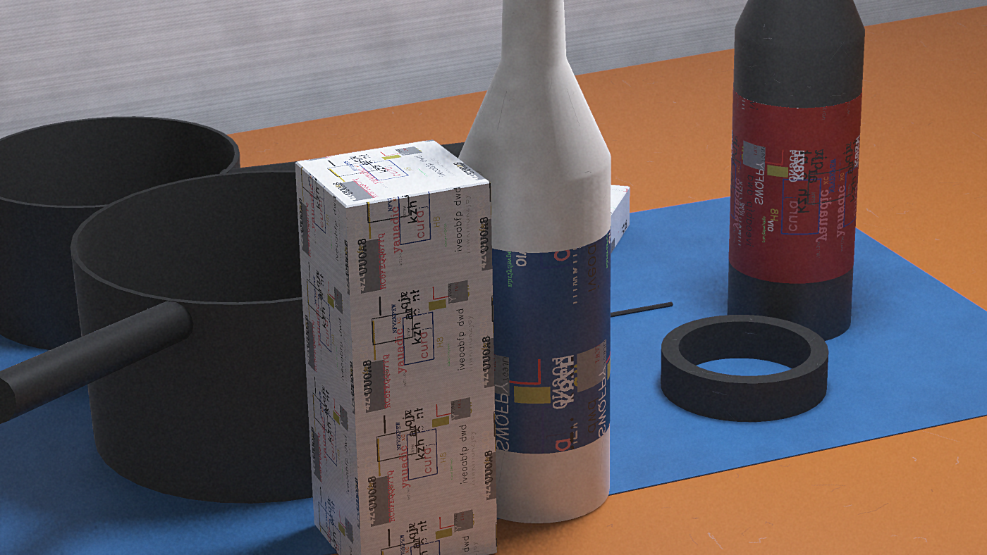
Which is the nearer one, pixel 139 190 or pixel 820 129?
pixel 820 129

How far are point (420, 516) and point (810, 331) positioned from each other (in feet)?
1.049

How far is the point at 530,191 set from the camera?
108.1 cm

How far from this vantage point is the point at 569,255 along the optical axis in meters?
1.097

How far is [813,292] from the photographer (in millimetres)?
1339

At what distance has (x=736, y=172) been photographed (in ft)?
4.385

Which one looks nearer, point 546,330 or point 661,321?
point 546,330

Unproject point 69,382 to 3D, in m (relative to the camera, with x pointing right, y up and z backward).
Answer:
(-0.194, -0.048, -1.023)

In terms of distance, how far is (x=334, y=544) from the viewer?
1.126m

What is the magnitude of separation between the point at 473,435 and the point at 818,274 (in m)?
0.327

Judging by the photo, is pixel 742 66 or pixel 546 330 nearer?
pixel 546 330

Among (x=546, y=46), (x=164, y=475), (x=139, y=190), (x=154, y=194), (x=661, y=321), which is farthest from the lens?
(x=139, y=190)

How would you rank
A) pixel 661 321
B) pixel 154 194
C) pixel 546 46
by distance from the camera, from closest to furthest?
pixel 546 46 → pixel 154 194 → pixel 661 321

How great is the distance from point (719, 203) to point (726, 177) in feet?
0.186

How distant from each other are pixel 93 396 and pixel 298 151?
0.511 meters

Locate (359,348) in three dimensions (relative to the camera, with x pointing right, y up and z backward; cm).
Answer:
(-6.3, -3.3, -104.8)

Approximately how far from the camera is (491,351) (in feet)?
3.540

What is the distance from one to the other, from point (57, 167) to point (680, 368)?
459 mm

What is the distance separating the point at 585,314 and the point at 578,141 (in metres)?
0.089

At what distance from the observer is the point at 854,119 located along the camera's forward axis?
131.2 centimetres

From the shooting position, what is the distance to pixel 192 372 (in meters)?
1.148

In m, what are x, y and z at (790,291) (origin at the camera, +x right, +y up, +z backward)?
(0.178, -0.008, -1.338)

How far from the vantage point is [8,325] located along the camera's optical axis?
4.503 feet
